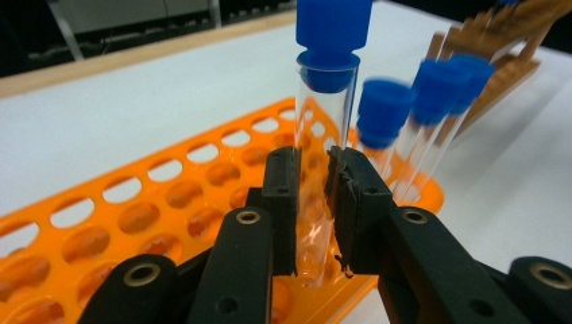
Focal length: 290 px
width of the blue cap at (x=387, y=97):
0.015 m
